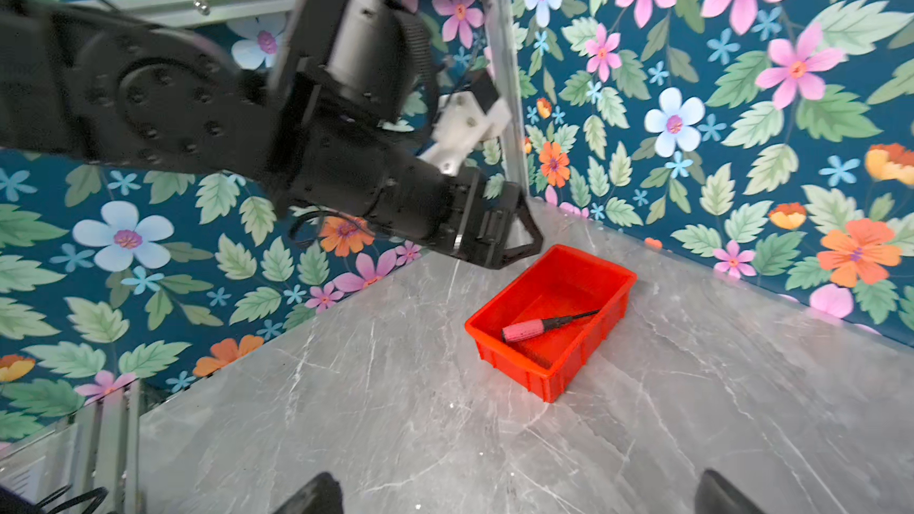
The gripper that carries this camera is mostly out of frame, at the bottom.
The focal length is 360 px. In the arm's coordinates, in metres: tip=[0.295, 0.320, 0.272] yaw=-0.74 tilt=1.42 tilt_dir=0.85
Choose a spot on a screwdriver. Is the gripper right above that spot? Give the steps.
Screwdriver: at (524, 330)
Where the gripper would land: below the image
Error right in the image ≈ 0.000 m
Error up in the image ≈ 0.320 m
Image right, in the arm's axes = (cos(yaw), sin(yaw)) = (cos(-0.74), sin(-0.74)) = (0.738, -0.674)
Image up, in the arm's axes = (-sin(yaw), cos(yaw)) = (0.674, 0.738)
Move = error right · image right + error up · image up = 0.000 · (0.738, -0.674) + 0.320 · (0.674, 0.738) = (0.216, 0.236) m
New position = tip + move = (0.295, 0.320) + (0.216, 0.236) = (0.511, 0.556) m
Length of the move = √(0.216² + 0.236²) = 0.320 m
Lined up (within 0.02 m)? 0.320 ≥ 0.02, so no
